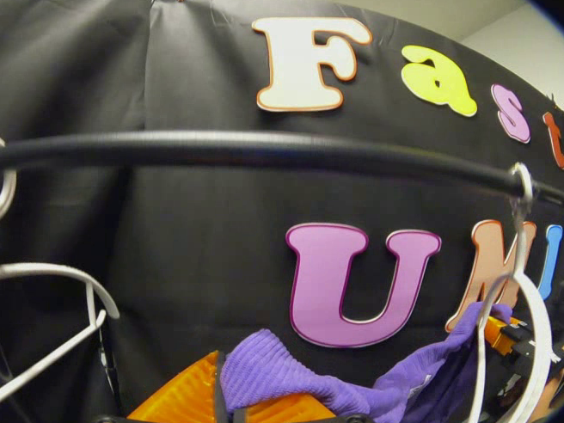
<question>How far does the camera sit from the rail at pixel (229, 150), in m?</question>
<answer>It's 0.102 meters away.</answer>
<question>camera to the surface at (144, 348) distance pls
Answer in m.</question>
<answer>Depth: 0.390 meters.</answer>
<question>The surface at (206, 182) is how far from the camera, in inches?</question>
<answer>The camera is 18.1 inches from the surface at (206, 182).</answer>
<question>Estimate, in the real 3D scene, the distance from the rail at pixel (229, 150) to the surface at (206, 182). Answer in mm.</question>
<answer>Best guess: 375 millimeters.</answer>
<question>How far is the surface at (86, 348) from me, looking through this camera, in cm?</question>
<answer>Somewhere near 32.4 centimeters.</answer>
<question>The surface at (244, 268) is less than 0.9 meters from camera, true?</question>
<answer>Yes</answer>
